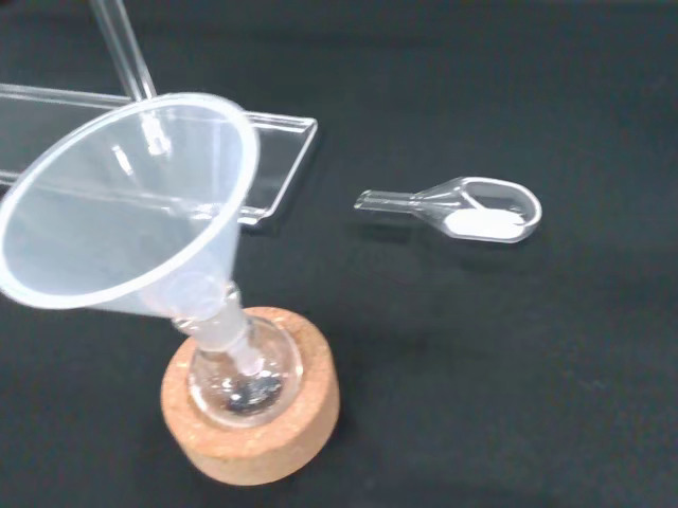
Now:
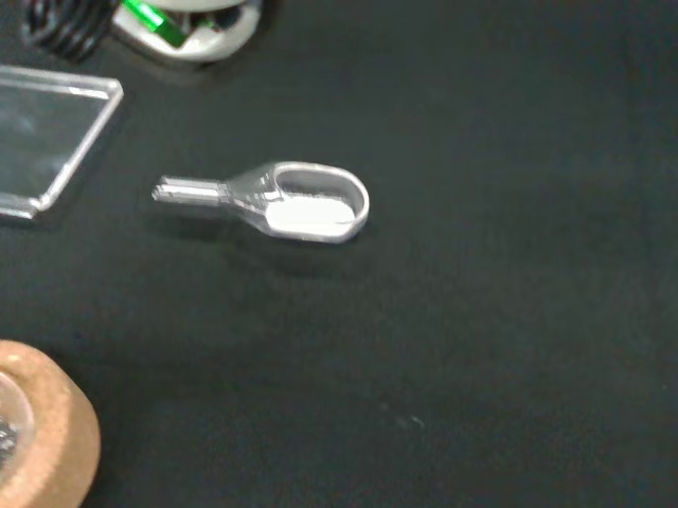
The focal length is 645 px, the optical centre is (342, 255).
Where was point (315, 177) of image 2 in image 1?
[492, 189]
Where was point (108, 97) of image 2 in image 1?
[307, 132]
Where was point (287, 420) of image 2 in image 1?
[488, 380]
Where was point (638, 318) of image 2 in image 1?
out of view
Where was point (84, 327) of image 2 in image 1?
[311, 306]
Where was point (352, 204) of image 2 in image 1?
[523, 212]
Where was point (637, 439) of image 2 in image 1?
out of view
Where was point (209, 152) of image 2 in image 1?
[393, 174]
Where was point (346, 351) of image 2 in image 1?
[531, 329]
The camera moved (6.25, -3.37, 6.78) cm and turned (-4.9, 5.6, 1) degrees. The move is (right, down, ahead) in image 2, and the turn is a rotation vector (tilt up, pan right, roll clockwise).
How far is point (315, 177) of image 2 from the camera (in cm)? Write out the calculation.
Same point in image 1: (492, 189)
Lens distortion: small
With the camera's turn undone = (492, 189) rotated by (4.9, -5.6, -1) degrees = (427, 132)
Disparity in x = 427 - 315 = 112 px
Pixels from centre = 427 - 342 = 85 px
Depth = (focal length · move right - pixels from centre · move ahead) / disparity = (645 · 6.25 - 85 · 6.78) / 112 = (4031.25 - 576.3) / 112 = 3454.95 / 112 = 30.8 cm
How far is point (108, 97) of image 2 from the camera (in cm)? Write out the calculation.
Same point in image 1: (307, 132)
Lens distortion: small
With the camera's turn undone = (307, 132) rotated by (4.9, -5.6, -1) degrees = (239, 73)
Disparity in x = 239 - 108 = 131 px
Pixels from centre = 239 - 342 = -103 px
Depth = (focal length · move right - pixels from centre · move ahead) / disparity = (645 · 6.25 - (-103) · 6.78) / 131 = (4031.25 - (-698.34)) / 131 = 4729.59 / 131 = 36.1 cm
